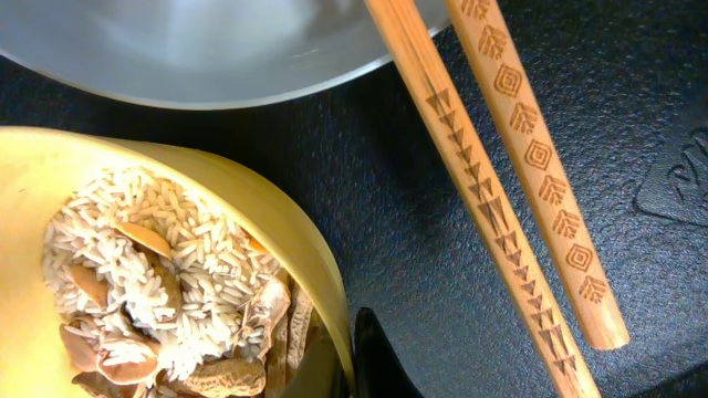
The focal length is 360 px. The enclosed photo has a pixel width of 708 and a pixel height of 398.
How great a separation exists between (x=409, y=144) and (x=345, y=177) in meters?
0.02

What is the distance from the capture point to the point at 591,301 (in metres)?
0.07

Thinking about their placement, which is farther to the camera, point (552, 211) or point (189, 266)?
point (189, 266)

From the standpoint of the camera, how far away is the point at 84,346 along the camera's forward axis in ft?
0.36

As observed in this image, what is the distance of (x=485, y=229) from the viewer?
0.235 feet

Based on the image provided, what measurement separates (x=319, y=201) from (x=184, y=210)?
0.04 metres

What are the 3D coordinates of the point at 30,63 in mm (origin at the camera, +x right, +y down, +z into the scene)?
(-74, -31, 81)

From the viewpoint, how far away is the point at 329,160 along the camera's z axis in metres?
0.10

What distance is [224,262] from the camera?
0.10 m

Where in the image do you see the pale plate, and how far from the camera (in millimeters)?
(221, 44), 91 millimeters

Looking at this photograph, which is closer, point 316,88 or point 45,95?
point 316,88

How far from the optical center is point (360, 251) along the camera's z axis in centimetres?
11.2

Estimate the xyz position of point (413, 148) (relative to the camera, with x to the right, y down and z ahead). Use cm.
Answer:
(1.6, -1.4, 10.0)

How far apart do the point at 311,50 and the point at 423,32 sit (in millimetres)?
32

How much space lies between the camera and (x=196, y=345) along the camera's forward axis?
10.5 cm

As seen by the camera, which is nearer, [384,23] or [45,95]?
[384,23]

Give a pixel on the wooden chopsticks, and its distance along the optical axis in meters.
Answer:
[530,153], 0.065 meters

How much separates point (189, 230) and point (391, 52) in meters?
0.07

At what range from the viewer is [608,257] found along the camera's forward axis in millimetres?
105

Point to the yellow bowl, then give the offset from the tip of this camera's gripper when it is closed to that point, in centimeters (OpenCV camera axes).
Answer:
(166, 254), offset (-5.2, -1.8, 0.5)
